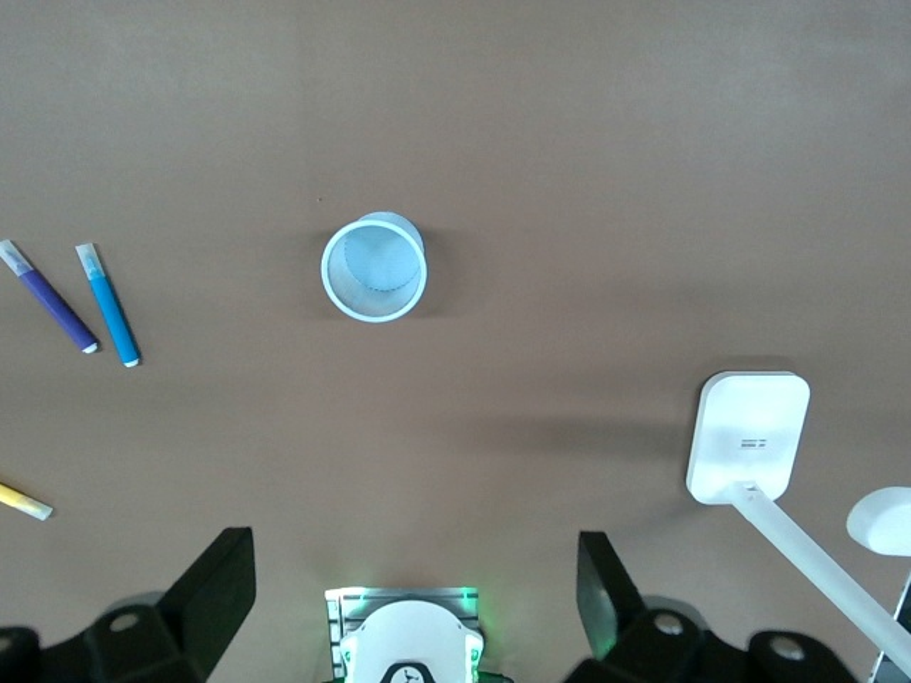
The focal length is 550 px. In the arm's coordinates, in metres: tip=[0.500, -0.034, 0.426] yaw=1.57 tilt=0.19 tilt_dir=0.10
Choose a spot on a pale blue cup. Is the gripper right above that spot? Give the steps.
Pale blue cup: pixel (375, 268)
Spot straight below the gripper: (435, 275)
Gap right in the picture: about -0.061 m
Gap up in the picture: about 0.009 m
Picture right, in the arm's axes = (cos(yaw), sin(yaw)) = (cos(1.57), sin(1.57)) = (0.001, 1.000)
Picture up, in the arm's axes = (-sin(yaw), cos(yaw)) = (-1.000, 0.001)
Move = gap right * picture right + gap up * picture up = -0.061 * (0.001, 1.000) + 0.009 * (-1.000, 0.001) = (-0.009, -0.061) m
New position = tip + move = (0.500, -0.034) + (-0.009, -0.061) = (0.491, -0.095) m
Length of the move = sqrt((-0.009)^2 + (-0.061)^2) = 0.062 m
Lined up (within 0.02 m)? 0.062 >= 0.02, so no
